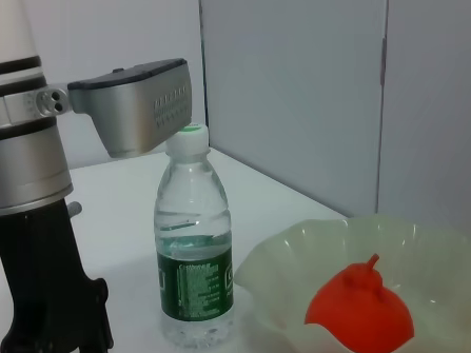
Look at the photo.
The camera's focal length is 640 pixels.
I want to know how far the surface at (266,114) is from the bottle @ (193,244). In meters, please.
~0.421 m.

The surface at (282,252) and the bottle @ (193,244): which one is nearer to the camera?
The bottle @ (193,244).

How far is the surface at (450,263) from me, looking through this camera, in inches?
~21.7 in.

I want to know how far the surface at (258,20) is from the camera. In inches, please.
~33.1 in.

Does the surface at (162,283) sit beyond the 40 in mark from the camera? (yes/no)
No.

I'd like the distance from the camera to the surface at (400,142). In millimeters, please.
~650 mm.

